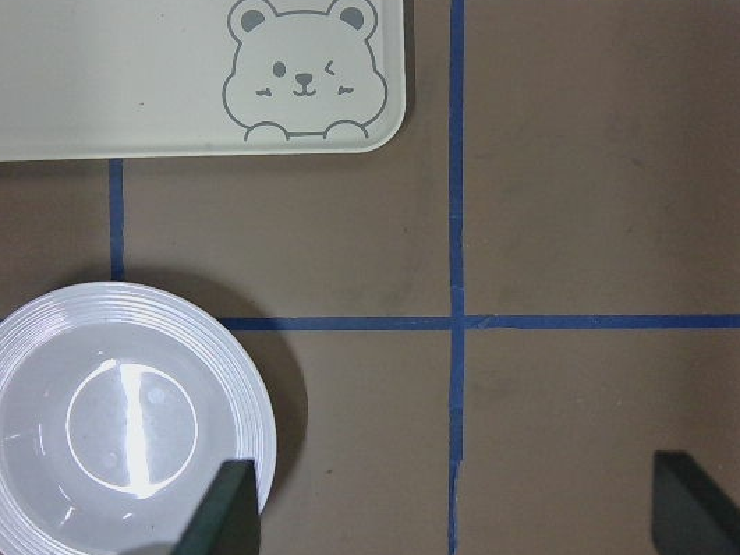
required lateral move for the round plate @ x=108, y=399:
left
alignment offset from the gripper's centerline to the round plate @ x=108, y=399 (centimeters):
left 22.5; down 9.4
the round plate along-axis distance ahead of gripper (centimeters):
29.7
